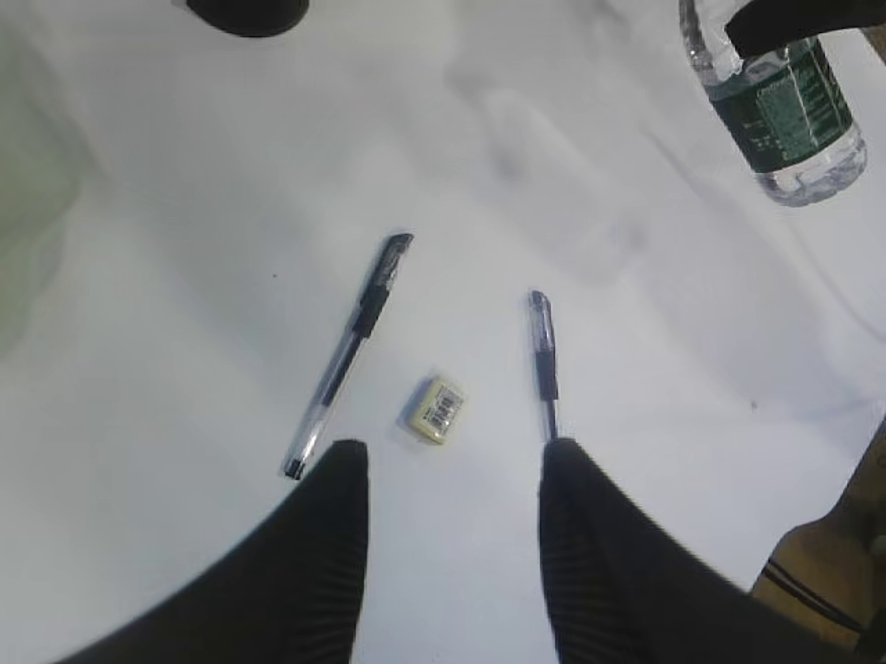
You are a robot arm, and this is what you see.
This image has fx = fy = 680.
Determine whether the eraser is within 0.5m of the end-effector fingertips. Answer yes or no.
Yes.

